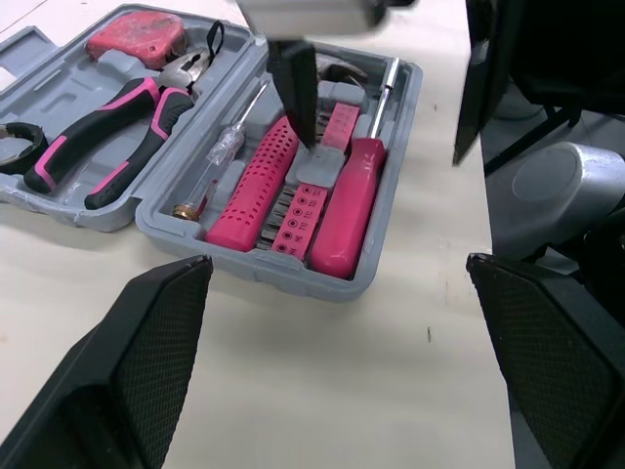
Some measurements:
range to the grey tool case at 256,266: 169 mm
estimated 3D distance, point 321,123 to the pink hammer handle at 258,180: 66 mm
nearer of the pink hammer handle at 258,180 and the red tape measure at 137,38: the pink hammer handle
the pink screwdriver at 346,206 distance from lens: 195 mm
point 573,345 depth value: 62 mm
